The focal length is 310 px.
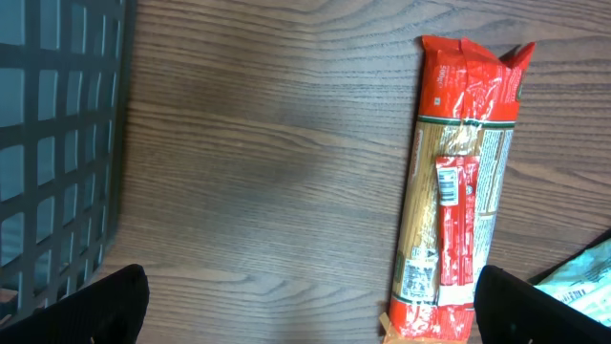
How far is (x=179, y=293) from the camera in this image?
33.5cm

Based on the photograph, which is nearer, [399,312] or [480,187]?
[480,187]

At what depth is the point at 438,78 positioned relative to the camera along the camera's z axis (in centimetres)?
25.1

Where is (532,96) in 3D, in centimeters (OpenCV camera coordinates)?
(20.5, -6.9, 28.0)

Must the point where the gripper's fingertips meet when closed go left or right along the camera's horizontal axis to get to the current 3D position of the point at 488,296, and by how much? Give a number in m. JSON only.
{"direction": "right", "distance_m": 0.049}

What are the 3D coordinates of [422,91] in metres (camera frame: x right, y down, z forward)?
(0.100, -0.071, 0.268)

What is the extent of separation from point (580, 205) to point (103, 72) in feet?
1.47

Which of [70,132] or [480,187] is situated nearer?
[70,132]

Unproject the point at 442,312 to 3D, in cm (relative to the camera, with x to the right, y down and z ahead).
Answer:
(13.4, 13.9, 30.5)

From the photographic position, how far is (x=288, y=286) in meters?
0.33

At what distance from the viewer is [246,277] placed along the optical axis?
330mm

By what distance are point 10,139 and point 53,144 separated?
0.114 feet

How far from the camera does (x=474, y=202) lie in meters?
0.26

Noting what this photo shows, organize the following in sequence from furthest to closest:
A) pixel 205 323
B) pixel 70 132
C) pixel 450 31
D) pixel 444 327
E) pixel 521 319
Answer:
pixel 205 323, pixel 444 327, pixel 450 31, pixel 70 132, pixel 521 319

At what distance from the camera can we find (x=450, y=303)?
0.977 feet

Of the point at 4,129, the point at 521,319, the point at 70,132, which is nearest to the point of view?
the point at 521,319

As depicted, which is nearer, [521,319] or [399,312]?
[521,319]

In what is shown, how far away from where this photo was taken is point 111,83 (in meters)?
0.24

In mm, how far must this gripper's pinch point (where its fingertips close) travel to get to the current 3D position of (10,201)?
168

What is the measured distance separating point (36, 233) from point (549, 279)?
44.5 centimetres

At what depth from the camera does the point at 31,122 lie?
0.16 meters

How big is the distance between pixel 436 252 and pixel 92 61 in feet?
1.04

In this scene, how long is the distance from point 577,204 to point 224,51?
0.37 m

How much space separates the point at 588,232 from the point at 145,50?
1.529 feet

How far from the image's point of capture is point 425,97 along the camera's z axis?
26.5cm

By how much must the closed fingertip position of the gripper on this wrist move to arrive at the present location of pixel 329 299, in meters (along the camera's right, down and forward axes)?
(0.025, 0.105, 0.243)

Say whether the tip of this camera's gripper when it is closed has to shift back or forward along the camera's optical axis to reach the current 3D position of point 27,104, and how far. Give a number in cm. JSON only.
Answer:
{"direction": "forward", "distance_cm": 6.1}
